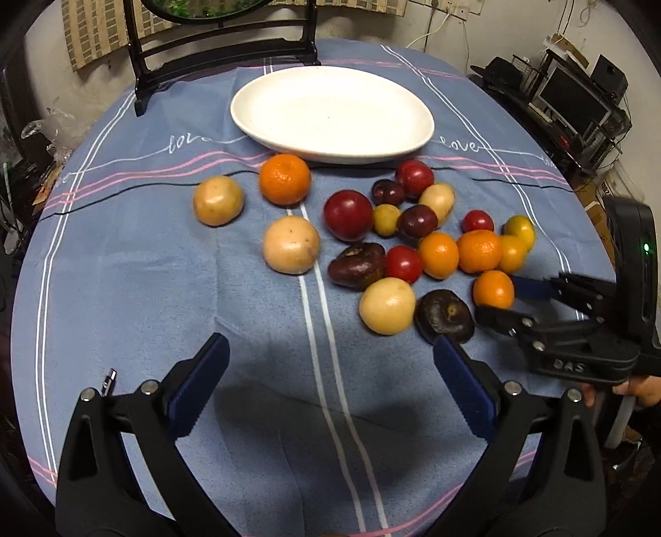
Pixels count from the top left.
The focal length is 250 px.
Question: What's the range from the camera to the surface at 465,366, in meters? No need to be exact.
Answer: In this image, the depth of the surface at 465,366 is roughly 0.08 meters.

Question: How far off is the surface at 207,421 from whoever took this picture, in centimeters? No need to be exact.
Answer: In this image, the depth of the surface at 207,421 is roughly 13 centimeters.

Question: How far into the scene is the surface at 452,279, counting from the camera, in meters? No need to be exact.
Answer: The surface at 452,279 has a depth from the camera of 0.20 meters.

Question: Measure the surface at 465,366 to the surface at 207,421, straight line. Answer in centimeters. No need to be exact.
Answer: The segment joining the surface at 465,366 and the surface at 207,421 has a length of 16 centimeters.

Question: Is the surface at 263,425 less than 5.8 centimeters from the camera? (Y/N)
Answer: N

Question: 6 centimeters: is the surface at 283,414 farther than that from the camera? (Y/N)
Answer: Y

